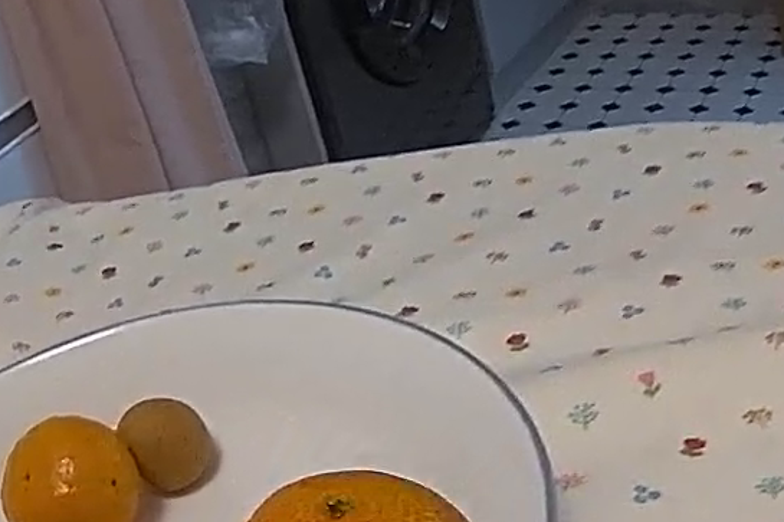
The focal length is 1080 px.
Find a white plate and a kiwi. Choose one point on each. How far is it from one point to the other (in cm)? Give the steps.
White plate: pixel (304, 387), depth ≈ 30.3 cm
Kiwi: pixel (169, 439), depth ≈ 29.4 cm
Gap in the image plane ≈ 4.0 cm
Depth gap = 30.3 − 29.4 = 0.9 cm
Total distance = √(gap in the image plane² + depth gap²) = √(4.0² + 0.9²) = 4.1 cm
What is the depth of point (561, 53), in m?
2.529
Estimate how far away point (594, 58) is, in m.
2.470
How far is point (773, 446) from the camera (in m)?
0.272
